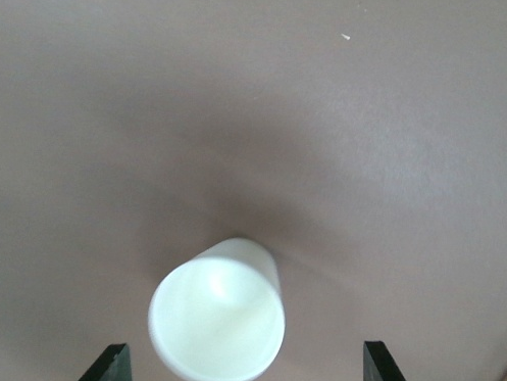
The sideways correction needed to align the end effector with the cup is 15 mm left.
